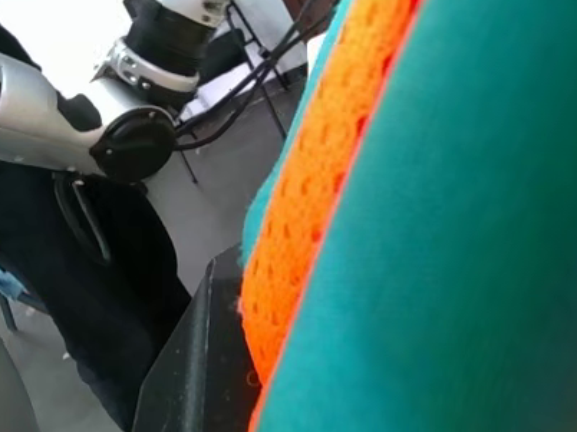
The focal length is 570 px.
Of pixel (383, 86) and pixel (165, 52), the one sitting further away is pixel (165, 52).
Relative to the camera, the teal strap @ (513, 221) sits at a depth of 5.3 centimetres.
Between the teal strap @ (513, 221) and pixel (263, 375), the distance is 3.1 centimetres.
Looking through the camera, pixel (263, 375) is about 6.5 centimetres away.
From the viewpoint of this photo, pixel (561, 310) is 5.6 centimetres away.
